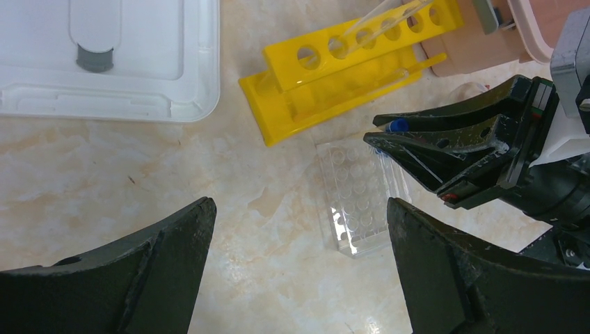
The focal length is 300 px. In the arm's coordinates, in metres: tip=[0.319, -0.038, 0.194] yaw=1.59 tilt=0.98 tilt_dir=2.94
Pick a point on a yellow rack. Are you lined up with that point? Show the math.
Yellow rack: at (348, 66)
Spot straight below the gripper: (246, 197)
Gap right in the image ≈ 0.076 m
Gap up in the image ≈ 0.120 m
Image right, in the arm's axes = (cos(yaw), sin(yaw)) = (cos(1.59), sin(1.59)) = (-0.019, 1.000)
Image up, in the arm's axes = (-sin(yaw), cos(yaw)) = (-1.000, -0.019)
Move = gap right · image right + gap up · image up = 0.076 · (-0.019, 1.000) + 0.120 · (-1.000, -0.019) = (-0.121, 0.074) m
New position = tip + move = (0.319, -0.038) + (-0.121, 0.074) = (0.198, 0.036) m
Distance to move = √((-0.121)² + 0.074²) = 0.142 m
Lined up (within 0.02 m)? 0.142 ≥ 0.02, so no
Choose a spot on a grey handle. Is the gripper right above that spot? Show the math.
Grey handle: at (95, 56)
Spot straight below the gripper: (246, 197)
Gap right in the image ≈ -0.142 m
Gap up in the image ≈ 0.130 m
Image right, in the arm's axes = (cos(yaw), sin(yaw)) = (cos(1.59), sin(1.59)) = (-0.019, 1.000)
Image up, in the arm's axes = (-sin(yaw), cos(yaw)) = (-1.000, -0.019)
Move = gap right · image right + gap up · image up = -0.142 · (-0.019, 1.000) + 0.130 · (-1.000, -0.019) = (-0.127, -0.144) m
New position = tip + move = (0.319, -0.038) + (-0.127, -0.144) = (0.192, -0.182) m
Distance to move = √((-0.127)² + (-0.144)²) = 0.192 m
Lined up (within 0.02 m)? 0.192 ≥ 0.02, so no
